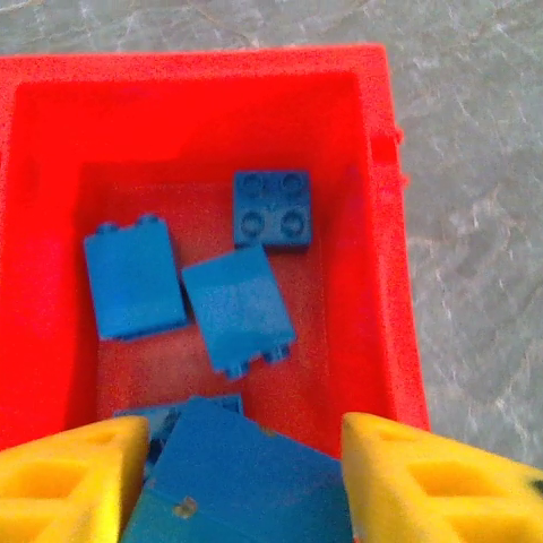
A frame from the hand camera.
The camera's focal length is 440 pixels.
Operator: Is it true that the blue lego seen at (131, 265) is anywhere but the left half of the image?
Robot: No.
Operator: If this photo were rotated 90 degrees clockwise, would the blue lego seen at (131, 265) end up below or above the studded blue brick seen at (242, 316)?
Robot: Above.
